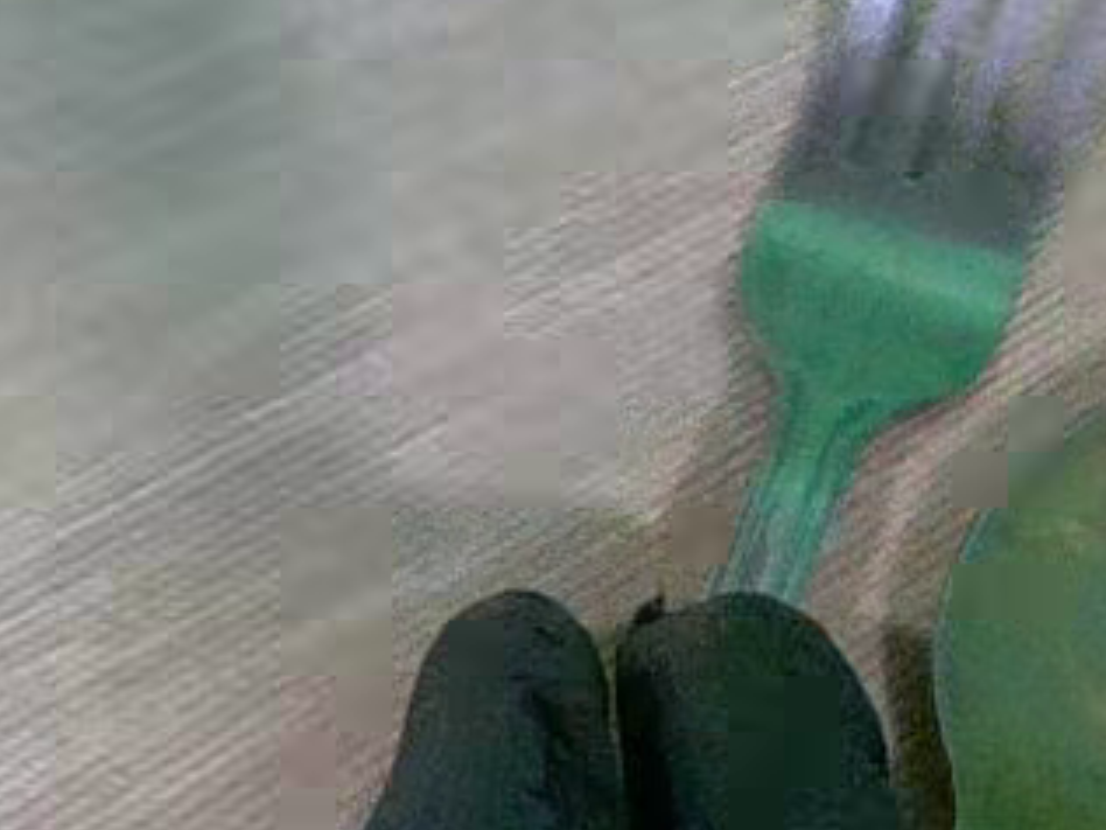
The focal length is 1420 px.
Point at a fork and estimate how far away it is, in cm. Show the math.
Pixel: (974, 64)
Edge pixels: (786, 150), (1031, 255)
Size in the image = √((1031 - 786)² + (255 - 150)²) = 267 px
True size ≈ 2.3 cm
Distance from the camera = focal length · true size / size in the image = 1420 · 2.3 / 267 = 12.2 cm
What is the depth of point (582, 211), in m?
0.13
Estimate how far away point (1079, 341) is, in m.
0.12
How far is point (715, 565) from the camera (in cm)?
11.2
